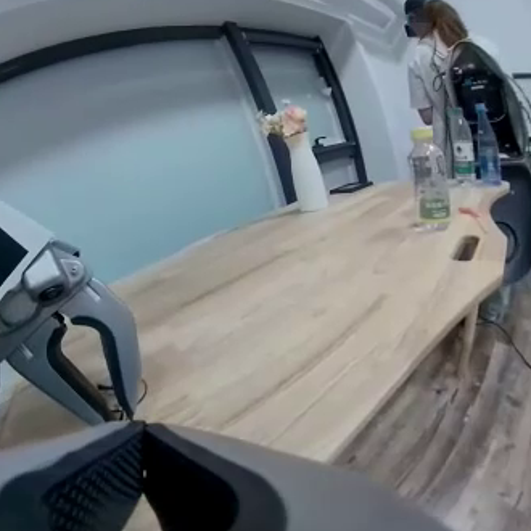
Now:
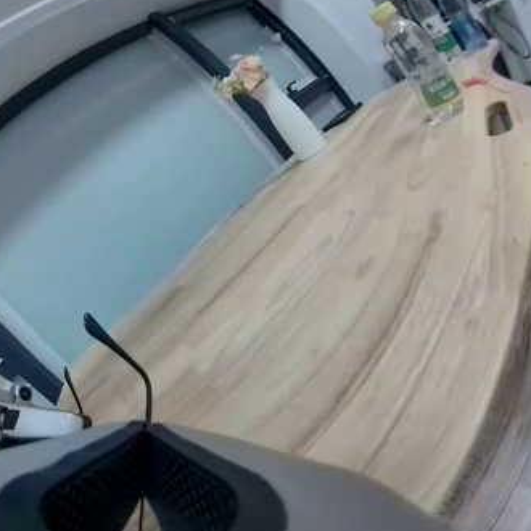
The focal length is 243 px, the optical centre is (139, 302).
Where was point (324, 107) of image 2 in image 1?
[340, 169]
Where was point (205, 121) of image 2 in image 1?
[232, 139]
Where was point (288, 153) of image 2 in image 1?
[293, 199]
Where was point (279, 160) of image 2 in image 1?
[282, 201]
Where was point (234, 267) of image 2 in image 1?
[218, 279]
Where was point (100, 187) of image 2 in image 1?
[115, 161]
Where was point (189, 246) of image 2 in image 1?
[174, 245]
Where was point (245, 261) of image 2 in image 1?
[230, 277]
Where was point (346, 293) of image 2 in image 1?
[302, 325]
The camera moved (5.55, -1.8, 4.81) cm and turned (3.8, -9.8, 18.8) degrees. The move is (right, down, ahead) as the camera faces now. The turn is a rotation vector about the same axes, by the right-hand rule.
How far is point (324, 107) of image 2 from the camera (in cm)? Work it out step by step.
Same point in image 1: (340, 169)
Lens distortion: too large to triangulate
Depth ≈ 120.6 cm
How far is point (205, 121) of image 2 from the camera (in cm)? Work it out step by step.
Same point in image 1: (232, 139)
Lens distortion: too large to triangulate
Depth ≈ 108.9 cm
